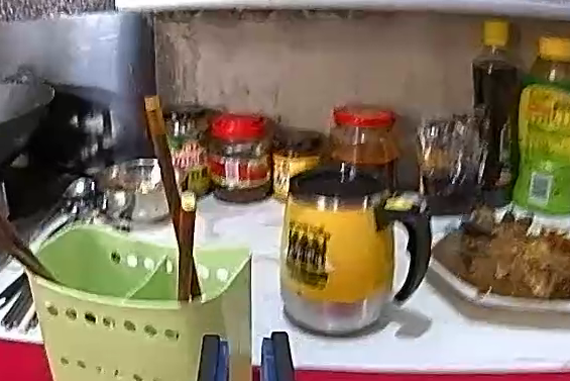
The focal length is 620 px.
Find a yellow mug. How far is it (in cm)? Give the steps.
Position in the image: (336, 259)
Endpoints: (346, 334), (364, 172)
Span in pixels = sqrt((364 - 346)^2 + (334 - 172)^2) = 163 px
Physical span: about 14.2 cm
Depth = focal length * physical span / span in pixels = 620 * 14.2 / 163 = 54.0 cm
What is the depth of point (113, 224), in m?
0.784
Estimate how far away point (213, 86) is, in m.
0.874
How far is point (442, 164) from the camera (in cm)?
78.6
